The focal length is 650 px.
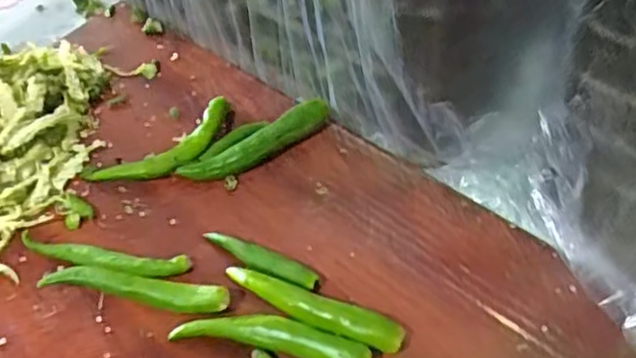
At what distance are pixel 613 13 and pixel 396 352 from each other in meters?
0.248

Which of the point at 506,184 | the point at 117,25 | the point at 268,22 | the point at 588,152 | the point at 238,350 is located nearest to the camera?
the point at 588,152

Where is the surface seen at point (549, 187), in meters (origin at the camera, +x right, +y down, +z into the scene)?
(0.166, 0.006, 0.469)

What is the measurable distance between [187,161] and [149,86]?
11.7 centimetres

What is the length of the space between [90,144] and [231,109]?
128mm

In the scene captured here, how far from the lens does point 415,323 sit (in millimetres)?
462

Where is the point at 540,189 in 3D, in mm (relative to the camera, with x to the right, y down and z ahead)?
(164, 8, 484)

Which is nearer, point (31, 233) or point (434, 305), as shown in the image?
point (434, 305)

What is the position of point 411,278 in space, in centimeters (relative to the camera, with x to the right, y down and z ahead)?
(6.9, 7.4, 48.6)

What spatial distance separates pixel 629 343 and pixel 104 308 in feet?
1.190

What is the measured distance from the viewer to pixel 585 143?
39.2 centimetres

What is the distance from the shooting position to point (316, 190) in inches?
20.92

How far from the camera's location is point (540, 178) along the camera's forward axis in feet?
1.591

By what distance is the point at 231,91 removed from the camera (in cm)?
61.8

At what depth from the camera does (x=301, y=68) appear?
0.585m

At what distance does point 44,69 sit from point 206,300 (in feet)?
0.983

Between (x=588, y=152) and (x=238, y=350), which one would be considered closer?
(x=588, y=152)

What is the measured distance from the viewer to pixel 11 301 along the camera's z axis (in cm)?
48.9

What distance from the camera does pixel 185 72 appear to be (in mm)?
639

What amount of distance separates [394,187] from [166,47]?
0.948 ft

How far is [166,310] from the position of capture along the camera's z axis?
0.469m

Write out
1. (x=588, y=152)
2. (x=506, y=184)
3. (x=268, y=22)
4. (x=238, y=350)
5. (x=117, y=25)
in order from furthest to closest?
(x=117, y=25), (x=268, y=22), (x=506, y=184), (x=238, y=350), (x=588, y=152)
